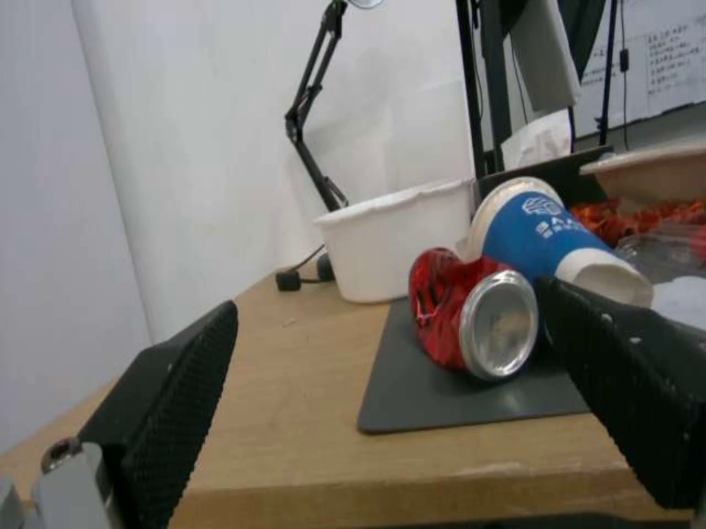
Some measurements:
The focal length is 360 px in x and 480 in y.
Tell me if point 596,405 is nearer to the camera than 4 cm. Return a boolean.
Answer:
False
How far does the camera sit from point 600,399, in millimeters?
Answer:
87 mm
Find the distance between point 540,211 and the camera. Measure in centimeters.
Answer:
25.7 cm
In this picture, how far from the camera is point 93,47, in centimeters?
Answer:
89.5 cm
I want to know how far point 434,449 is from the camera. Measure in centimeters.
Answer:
19.3 cm
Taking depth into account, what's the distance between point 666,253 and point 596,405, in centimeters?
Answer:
29.3 cm
